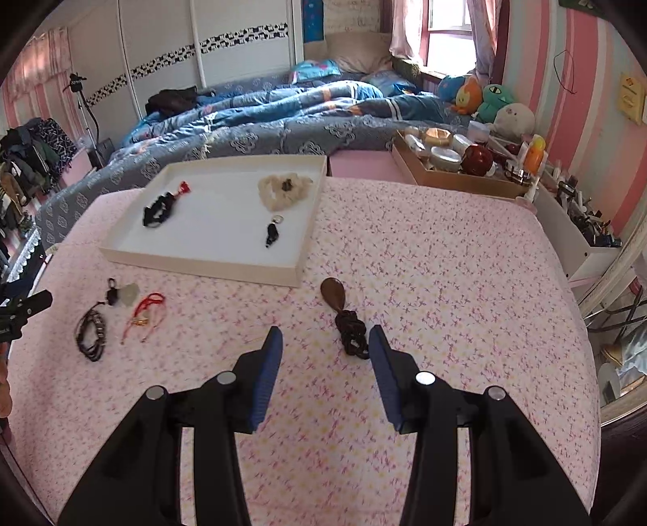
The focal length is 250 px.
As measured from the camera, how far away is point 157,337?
22.0 cm

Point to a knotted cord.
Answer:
[344, 314]

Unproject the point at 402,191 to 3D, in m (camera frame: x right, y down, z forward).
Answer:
(0.123, -0.118, 0.368)

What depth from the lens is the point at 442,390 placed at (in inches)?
2.71

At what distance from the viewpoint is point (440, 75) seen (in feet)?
3.884

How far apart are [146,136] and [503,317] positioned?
203.7 cm

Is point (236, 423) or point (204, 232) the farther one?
point (204, 232)

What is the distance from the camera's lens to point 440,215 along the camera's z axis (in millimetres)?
330

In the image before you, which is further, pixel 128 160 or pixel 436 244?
pixel 128 160

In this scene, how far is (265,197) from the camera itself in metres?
0.335

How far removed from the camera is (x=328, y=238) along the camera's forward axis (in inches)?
12.06

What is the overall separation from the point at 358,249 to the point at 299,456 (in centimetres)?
22.9

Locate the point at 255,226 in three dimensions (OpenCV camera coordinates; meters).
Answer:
(-0.092, -0.053, 0.321)

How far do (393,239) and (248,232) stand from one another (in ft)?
0.612

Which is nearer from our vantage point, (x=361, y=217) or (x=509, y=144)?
(x=361, y=217)

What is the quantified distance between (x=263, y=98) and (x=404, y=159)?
109.1 centimetres

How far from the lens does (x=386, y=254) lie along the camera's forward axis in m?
0.290

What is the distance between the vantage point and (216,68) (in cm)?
171.9
